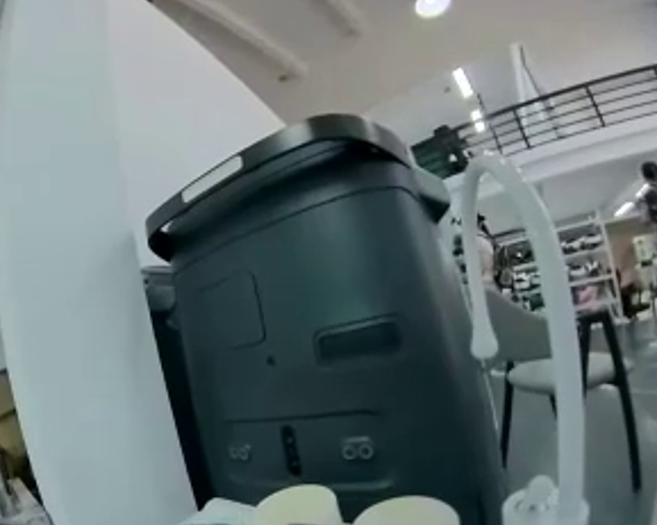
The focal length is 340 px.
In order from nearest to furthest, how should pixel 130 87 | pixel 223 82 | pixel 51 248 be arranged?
pixel 51 248 → pixel 130 87 → pixel 223 82

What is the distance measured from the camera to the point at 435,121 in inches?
223.88

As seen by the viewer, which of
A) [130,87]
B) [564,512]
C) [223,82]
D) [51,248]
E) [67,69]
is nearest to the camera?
[564,512]

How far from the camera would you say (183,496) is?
1.635 ft

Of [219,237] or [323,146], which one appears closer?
[323,146]

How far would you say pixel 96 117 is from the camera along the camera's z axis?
0.621m

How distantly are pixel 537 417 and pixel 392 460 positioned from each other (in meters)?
1.349

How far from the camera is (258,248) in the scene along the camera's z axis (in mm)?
560

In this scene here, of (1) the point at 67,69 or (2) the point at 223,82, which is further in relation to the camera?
(2) the point at 223,82

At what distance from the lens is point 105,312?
511 mm

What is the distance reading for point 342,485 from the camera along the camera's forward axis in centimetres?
45.2

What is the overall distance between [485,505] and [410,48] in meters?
6.317

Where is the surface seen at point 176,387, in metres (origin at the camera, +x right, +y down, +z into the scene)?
(-0.349, 0.280, 0.699)

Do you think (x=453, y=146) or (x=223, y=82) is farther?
(x=453, y=146)

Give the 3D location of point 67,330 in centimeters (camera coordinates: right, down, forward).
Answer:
(-41.5, 9.1, 44.4)

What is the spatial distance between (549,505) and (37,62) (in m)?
0.983

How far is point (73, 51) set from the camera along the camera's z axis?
0.614 meters

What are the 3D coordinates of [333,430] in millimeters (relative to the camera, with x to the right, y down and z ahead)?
(13, 248, 473)

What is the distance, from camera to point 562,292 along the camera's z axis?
0.178 meters

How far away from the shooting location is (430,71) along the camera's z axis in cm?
531.3

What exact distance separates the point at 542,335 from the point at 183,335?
1.010m

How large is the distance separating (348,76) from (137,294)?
615.4 cm

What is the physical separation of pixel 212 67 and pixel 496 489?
10.158 feet
